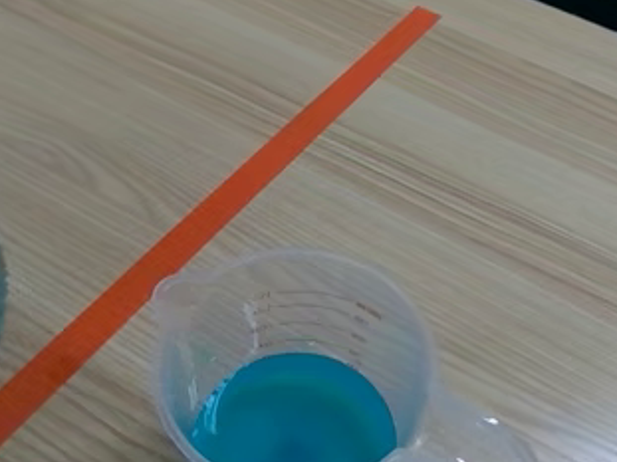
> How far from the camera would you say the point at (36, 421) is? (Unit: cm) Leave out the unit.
33.4
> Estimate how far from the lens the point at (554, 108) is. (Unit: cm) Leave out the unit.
47.9
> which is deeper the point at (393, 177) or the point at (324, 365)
point at (393, 177)
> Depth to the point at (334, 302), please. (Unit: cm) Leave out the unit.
29.1
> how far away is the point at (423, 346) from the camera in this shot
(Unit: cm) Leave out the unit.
26.3
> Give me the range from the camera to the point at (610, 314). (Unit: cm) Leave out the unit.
37.7
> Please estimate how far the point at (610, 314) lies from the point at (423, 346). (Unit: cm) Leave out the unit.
16.0
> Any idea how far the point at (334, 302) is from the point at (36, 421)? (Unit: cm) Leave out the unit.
13.9
